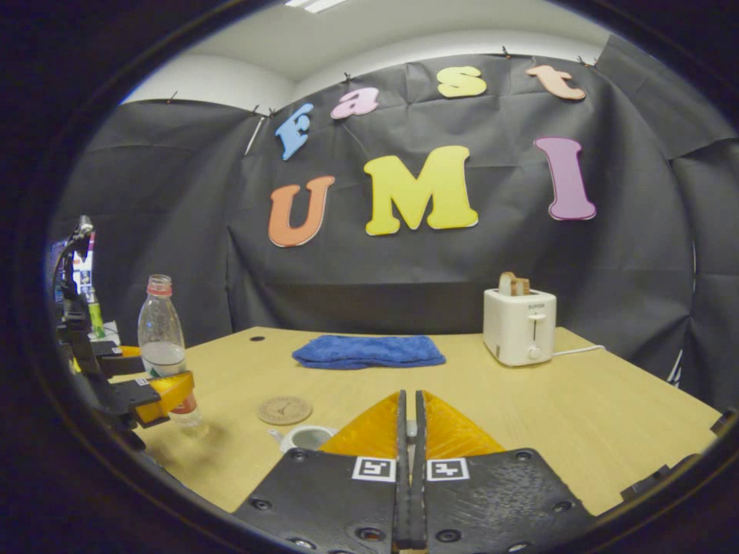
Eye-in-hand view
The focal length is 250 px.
[request] The white toaster seen at (519,325) and the light wooden table seen at (598,415): which is further from the camera?
1) the light wooden table 2) the white toaster
[reply] 2
[request] Give me the direct distance from the light wooden table seen at (598,415) to the folded blue towel seen at (368,351).
1) 0.775 m 2) 0.494 m
[reply] 2
[request] Now find how far the spot at pixel (289,116) is from the white toaster seen at (519,325).
1) 3.391 m 2) 1.568 m
[reply] 2
[request] Checking: how far is the spot at pixel (560,284) from my camera right now?
1) 0.537 m 2) 0.210 m 3) 0.336 m
[reply] 1
